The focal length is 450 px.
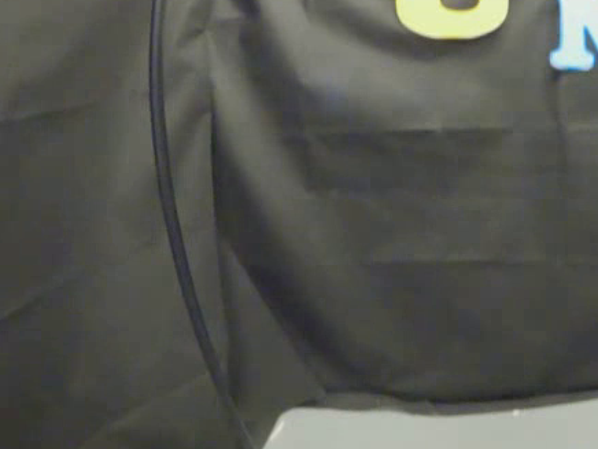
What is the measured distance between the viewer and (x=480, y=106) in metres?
0.88

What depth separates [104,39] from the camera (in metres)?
0.90

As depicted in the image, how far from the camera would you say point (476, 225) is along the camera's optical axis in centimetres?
94.6

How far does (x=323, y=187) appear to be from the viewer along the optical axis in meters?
1.07

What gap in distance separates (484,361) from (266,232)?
693 mm

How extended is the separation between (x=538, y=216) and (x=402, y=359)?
57.1 cm

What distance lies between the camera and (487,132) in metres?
0.89

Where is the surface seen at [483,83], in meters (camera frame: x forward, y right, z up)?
(0.871, 0.388, 0.369)

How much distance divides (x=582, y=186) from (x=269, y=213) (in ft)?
2.51

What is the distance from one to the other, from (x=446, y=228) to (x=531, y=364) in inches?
18.75

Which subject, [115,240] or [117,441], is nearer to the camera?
[117,441]

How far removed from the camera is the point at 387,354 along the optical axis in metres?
1.14

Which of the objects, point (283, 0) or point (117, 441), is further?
point (283, 0)

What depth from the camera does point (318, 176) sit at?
1.07 meters

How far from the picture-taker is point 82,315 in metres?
0.81

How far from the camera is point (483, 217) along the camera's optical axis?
0.94m

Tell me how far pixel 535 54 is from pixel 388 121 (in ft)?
1.26

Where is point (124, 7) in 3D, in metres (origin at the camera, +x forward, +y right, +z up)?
(0.919, -0.492, 0.606)

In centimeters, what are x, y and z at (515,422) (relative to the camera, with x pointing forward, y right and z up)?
(97.6, 55.8, -62.0)

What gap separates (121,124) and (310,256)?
0.61 meters

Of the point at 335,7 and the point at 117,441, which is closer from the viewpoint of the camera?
the point at 117,441
